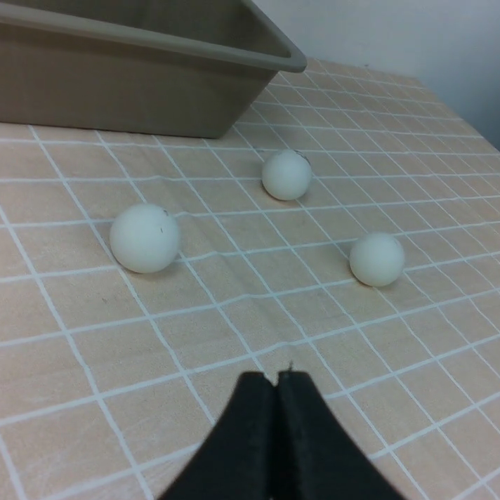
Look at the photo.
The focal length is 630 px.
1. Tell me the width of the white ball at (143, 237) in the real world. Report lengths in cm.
3.8 centimetres.
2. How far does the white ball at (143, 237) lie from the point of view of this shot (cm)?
33.8 centimetres.
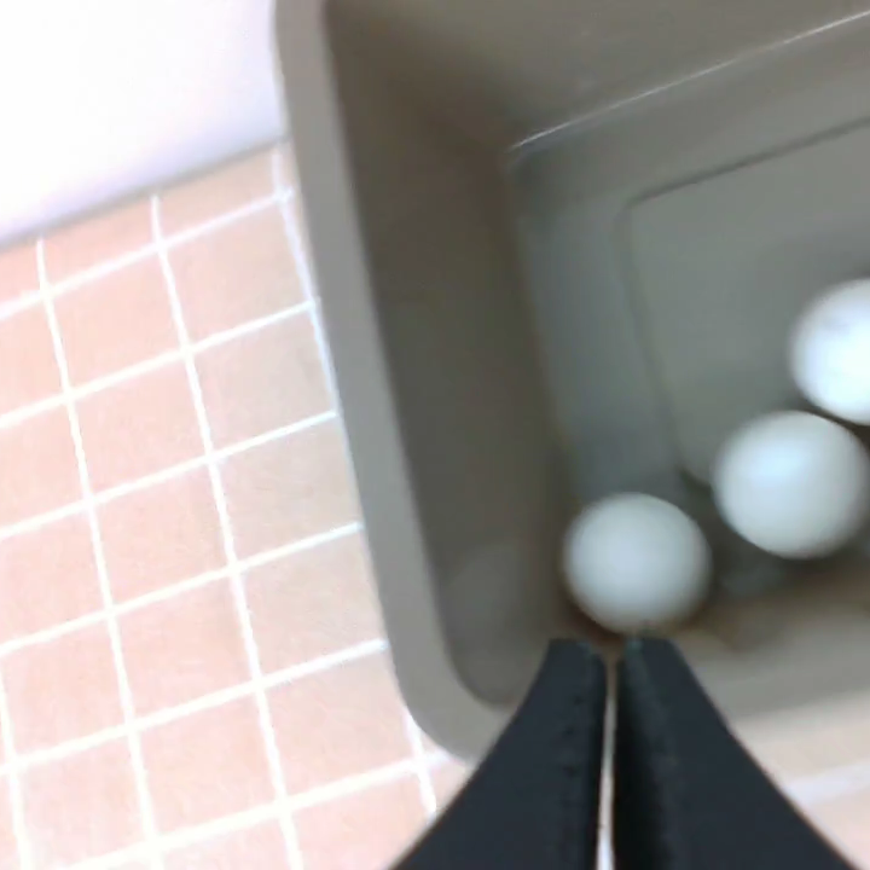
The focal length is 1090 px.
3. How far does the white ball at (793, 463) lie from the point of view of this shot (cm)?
29.1 centimetres.
